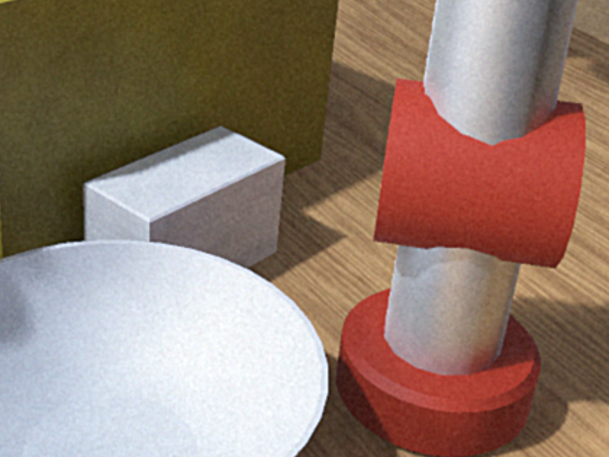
Need the farther of the point at (x=531, y=229) and the bowl seen at (x=103, y=393) from the camera. Return JSON.
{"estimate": "bowl seen at (x=103, y=393)"}
Need to know if the point at (x=473, y=251) is further from the camera than the point at (x=367, y=200). Return JSON.
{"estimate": false}
what is distance of the point at (x=500, y=331) to the camera
I need it in centimetres. Round it. Return JSON.
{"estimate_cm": 50}
Estimate how far the point at (x=473, y=251) lies from the bowl seen at (x=103, y=393) in the physical scene. I need it in centimetres. Round it. Return JSON.
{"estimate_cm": 19}
How far does the camera sit from the point at (x=125, y=348), in centimetres? Round it. Return JSON.
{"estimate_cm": 52}
